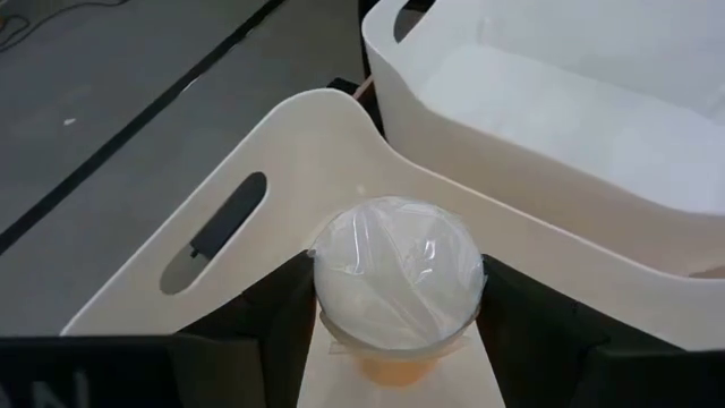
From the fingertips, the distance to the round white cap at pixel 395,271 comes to 1.8 centimeters.
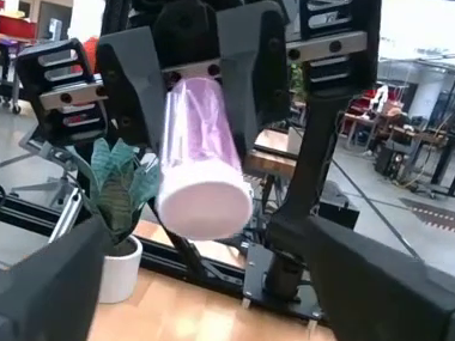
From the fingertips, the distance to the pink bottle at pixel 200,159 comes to 2.2 centimeters.
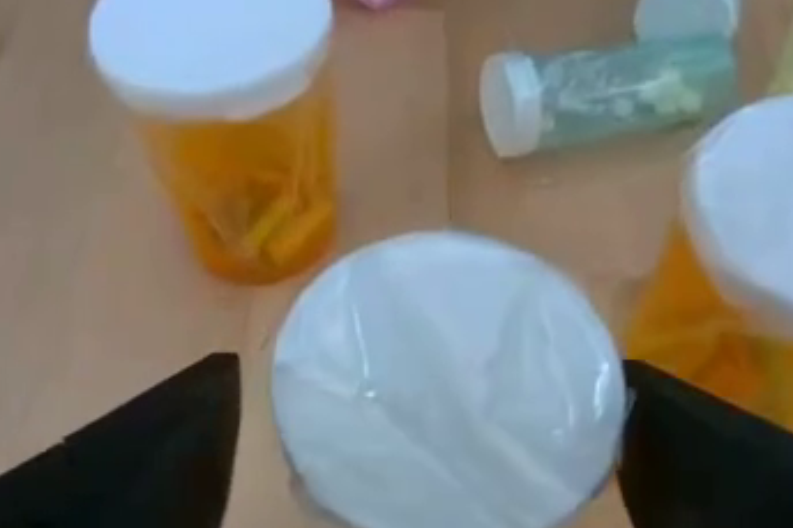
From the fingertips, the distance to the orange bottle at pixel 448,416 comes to 1.6 centimeters.
